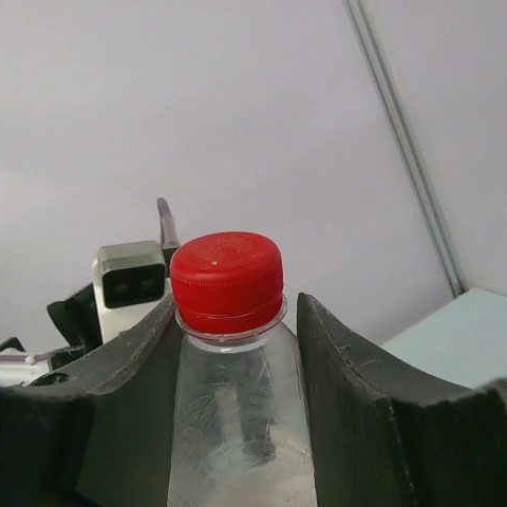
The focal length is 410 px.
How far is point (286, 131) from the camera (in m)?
0.838
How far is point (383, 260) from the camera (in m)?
0.943
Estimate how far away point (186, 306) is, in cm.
11.5
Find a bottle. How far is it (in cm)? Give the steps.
Position in the image: (242, 448)
Endpoints: (179, 369), (300, 369)
Apparent size = 300 - 179 = 121 px
Real size ≈ 3.6 cm
Depth = focal length · real size / apparent size = 410 · 3.6 / 121 = 12.2 cm
